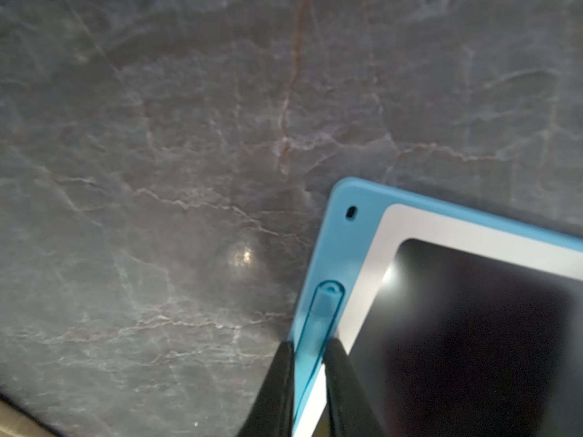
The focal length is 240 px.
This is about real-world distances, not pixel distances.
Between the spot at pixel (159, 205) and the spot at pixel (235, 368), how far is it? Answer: ~7.4 centimetres
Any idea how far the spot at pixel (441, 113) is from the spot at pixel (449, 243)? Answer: Around 3.6 centimetres, point to point.
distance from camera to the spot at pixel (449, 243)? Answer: 7.3 centimetres, roughly.
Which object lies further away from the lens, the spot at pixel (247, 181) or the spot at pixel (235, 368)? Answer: The spot at pixel (235, 368) is deeper.
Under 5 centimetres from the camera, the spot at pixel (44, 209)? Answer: no
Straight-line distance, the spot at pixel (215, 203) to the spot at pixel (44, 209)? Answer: 5.7 centimetres
